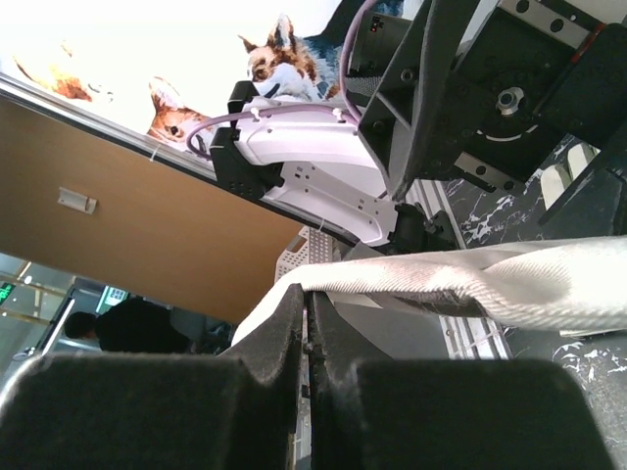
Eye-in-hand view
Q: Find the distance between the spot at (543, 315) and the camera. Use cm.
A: It's 10.9 centimeters away.
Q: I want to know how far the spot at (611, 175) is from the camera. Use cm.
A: Looks like 18.6 centimeters.
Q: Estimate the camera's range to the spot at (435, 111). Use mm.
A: It's about 164 millimeters away.
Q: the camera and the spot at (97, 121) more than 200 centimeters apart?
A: No
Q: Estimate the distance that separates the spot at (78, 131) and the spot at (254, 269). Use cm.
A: Roughly 64.3 centimeters in a straight line.
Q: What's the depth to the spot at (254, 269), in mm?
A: That's 1306 millimeters.
